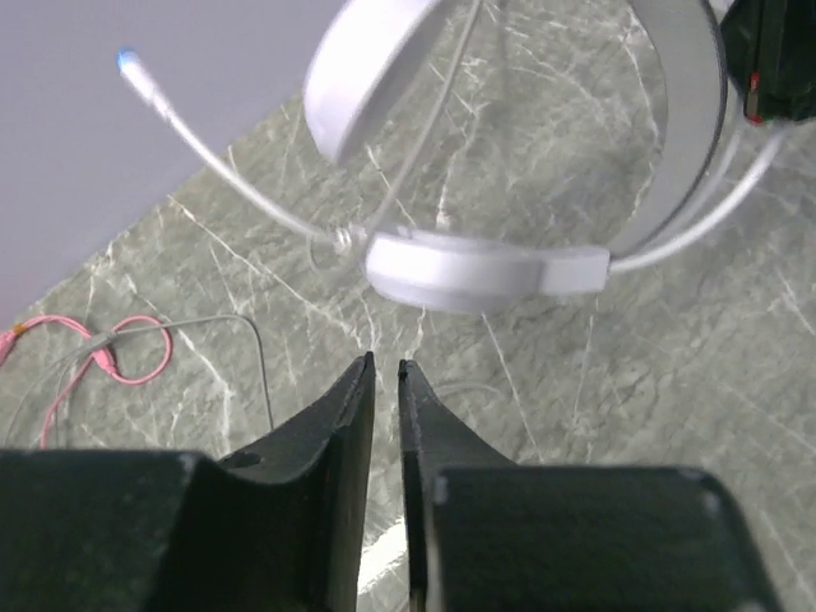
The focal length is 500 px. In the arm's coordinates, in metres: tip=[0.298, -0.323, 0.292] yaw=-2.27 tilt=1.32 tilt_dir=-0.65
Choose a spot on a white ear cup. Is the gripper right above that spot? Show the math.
White ear cup: pixel (375, 47)
Going straight down, the gripper lands at: (470, 477)
Gap right in the image ~ -0.006 m
Gap up in the image ~ 0.132 m
Image right, in the arm's axes = (cos(yaw), sin(yaw)) = (cos(-2.27), sin(-2.27)) = (-0.644, -0.765)
Image up, in the arm's axes = (-sin(yaw), cos(yaw)) = (0.765, -0.644)
Move = gap right * image right + gap up * image up = -0.006 * (-0.644, -0.765) + 0.132 * (0.765, -0.644) = (0.105, -0.080) m
Target = tip + move = (0.298, -0.323) + (0.105, -0.080) = (0.403, -0.403) m
Length of the move = sqrt(0.105**2 + (-0.080)**2) = 0.132 m
Lined up (within 0.02 m)? 0.132 >= 0.02, so no
